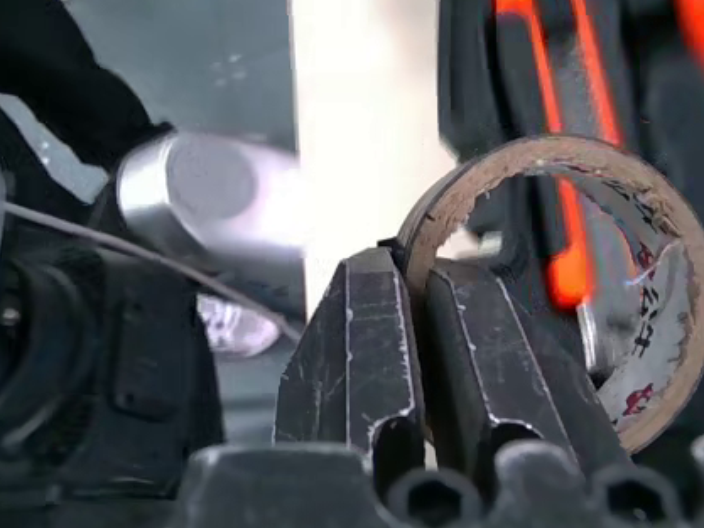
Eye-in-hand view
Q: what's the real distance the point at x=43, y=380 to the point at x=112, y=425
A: 41 mm.
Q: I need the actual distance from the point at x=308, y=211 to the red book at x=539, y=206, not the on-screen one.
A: Not visible.
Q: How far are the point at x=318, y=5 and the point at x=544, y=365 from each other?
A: 221 mm.
